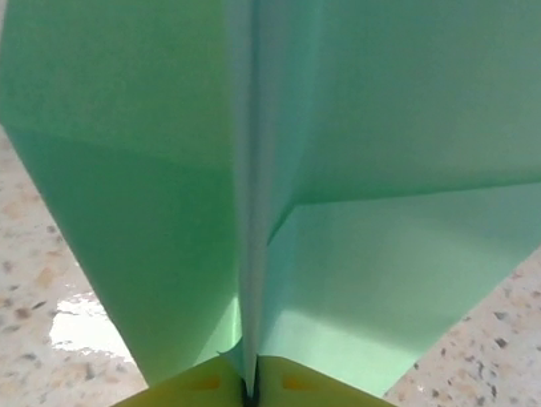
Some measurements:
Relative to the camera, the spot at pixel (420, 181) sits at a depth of 110 mm.
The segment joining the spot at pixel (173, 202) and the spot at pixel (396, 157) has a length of 48 mm.
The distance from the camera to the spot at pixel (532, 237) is 114 mm.
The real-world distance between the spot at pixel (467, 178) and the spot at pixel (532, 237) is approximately 20 mm.
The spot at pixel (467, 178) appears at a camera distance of 110 mm.
